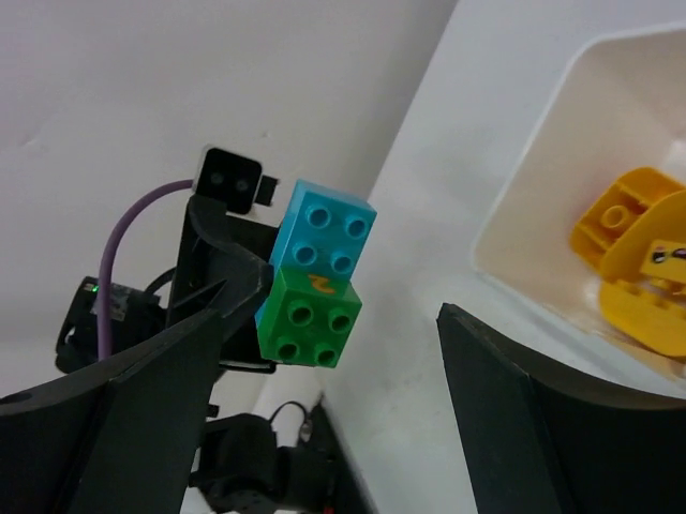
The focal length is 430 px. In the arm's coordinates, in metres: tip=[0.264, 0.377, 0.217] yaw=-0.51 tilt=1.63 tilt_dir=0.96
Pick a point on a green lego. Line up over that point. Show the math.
Green lego: pixel (311, 310)
Where the gripper would land: (656, 432)
Gap right in the image: about -0.007 m
Gap up in the image: about 0.005 m
Image right, in the arm's axes = (cos(yaw), sin(yaw)) = (cos(-0.51), sin(-0.51)) = (0.873, -0.488)
Image up, in the arm's axes = (-sin(yaw), cos(yaw)) = (0.488, 0.873)
Move = gap right * image right + gap up * image up = -0.007 * (0.873, -0.488) + 0.005 * (0.488, 0.873) = (-0.004, 0.008) m
Goal = tip + move = (0.264, 0.377) + (-0.004, 0.008) = (0.260, 0.385) m
Distance to move = sqrt((-0.004)^2 + 0.008^2) = 0.009 m
Lined up before moving (within 0.02 m)? 0.009 < 0.02, so yes
